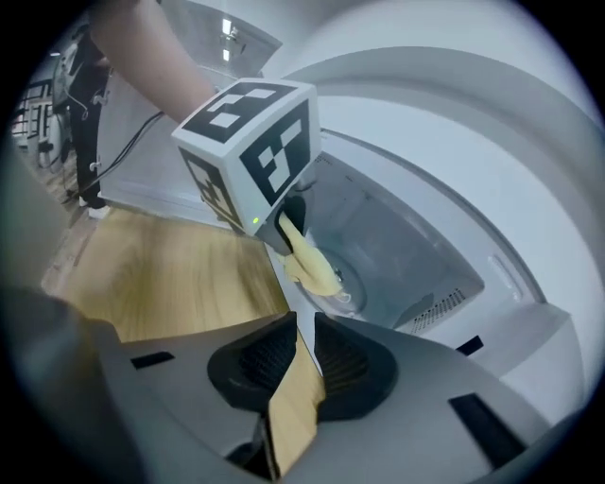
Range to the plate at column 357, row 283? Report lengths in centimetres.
32.4

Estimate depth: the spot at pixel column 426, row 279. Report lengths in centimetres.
27.0

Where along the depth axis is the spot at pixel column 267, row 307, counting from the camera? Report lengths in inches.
8.5

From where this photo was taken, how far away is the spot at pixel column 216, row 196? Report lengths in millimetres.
99

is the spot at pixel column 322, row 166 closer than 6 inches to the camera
no

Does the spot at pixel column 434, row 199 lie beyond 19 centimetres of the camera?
no

